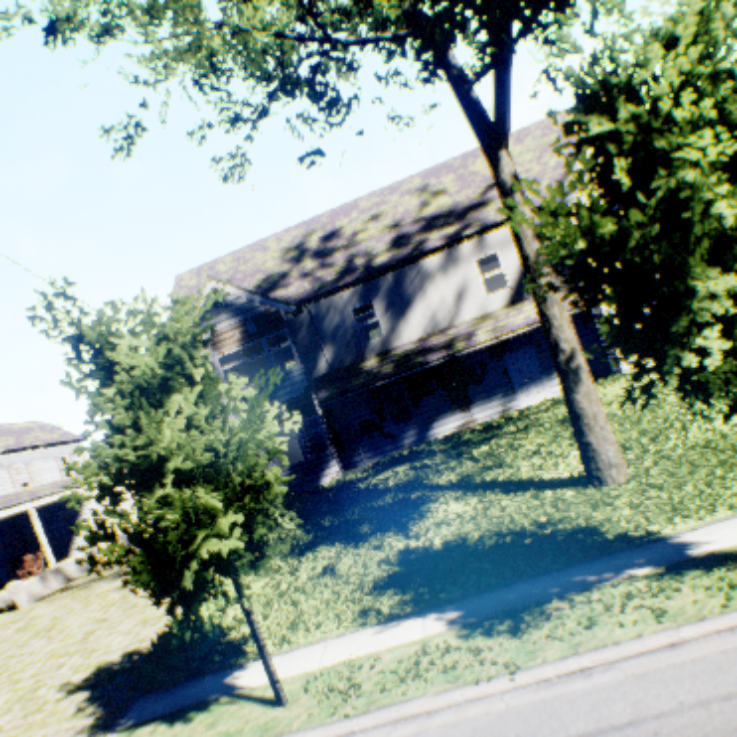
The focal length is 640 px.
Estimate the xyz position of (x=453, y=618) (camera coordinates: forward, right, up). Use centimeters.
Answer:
(978, 134, -401)

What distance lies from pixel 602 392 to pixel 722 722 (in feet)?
57.9

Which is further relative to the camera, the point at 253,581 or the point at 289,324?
the point at 289,324

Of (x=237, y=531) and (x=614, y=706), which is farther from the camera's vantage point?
(x=237, y=531)

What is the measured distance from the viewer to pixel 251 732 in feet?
26.1

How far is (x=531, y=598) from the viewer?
9.59 metres

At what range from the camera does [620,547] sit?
1058cm

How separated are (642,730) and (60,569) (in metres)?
25.7

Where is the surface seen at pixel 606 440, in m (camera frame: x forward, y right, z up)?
(13.80, 4.97, -1.61)

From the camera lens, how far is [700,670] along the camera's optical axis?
6524 millimetres

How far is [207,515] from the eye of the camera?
8062 mm

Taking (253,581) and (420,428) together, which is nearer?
(253,581)

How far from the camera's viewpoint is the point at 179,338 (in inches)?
332

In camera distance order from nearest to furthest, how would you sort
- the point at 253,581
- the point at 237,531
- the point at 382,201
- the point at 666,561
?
the point at 237,531, the point at 666,561, the point at 253,581, the point at 382,201

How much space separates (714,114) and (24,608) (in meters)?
24.6

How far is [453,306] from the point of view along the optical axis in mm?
25473

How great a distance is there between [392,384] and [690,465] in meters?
13.5

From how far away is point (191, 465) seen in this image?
7696 millimetres

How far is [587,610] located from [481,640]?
1.47 metres

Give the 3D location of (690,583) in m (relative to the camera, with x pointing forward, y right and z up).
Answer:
(8.28, 4.13, -2.82)

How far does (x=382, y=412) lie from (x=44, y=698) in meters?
16.0

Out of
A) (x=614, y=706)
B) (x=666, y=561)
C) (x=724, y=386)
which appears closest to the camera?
(x=614, y=706)

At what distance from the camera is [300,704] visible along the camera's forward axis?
8.36 m
